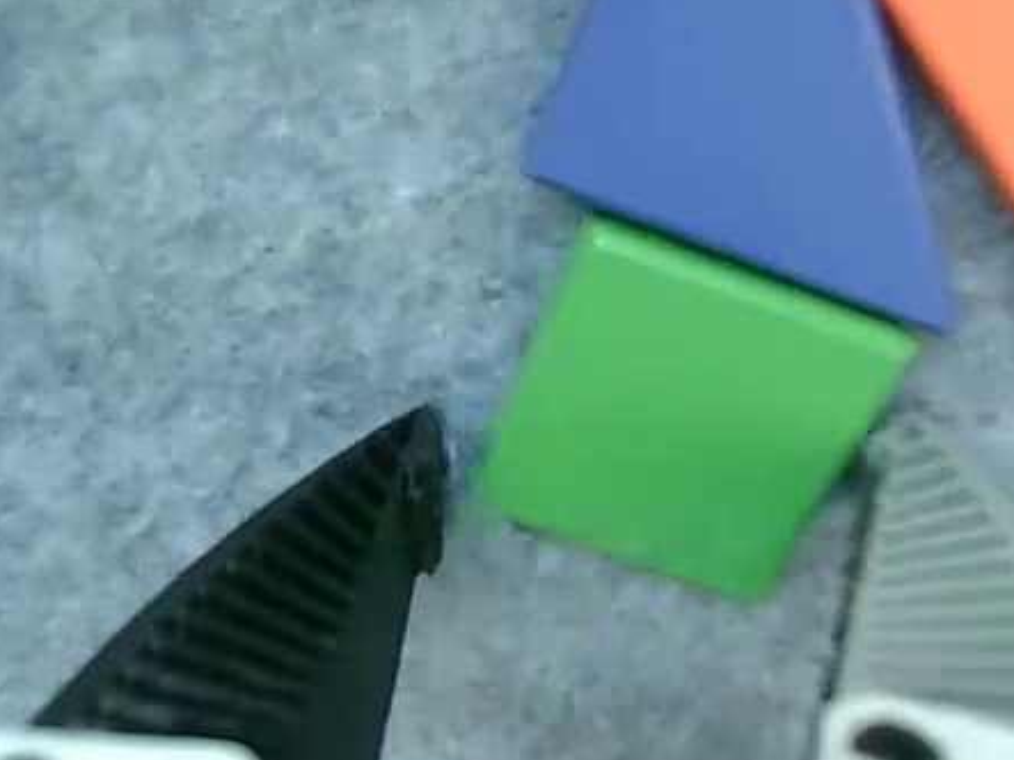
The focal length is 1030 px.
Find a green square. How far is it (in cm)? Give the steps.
Location: (685, 399)
Endpoints: (524, 353), (838, 474)
Apparent size = sqrt((838 - 524)^2 + (474 - 353)^2) = 337 px
Real size: about 3.3 cm
Depth = focal length * real size / apparent size = 1030 * 3.3 / 337 = 10.1 cm
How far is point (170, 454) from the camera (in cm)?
11.6
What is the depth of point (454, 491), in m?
0.116
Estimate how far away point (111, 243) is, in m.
0.106
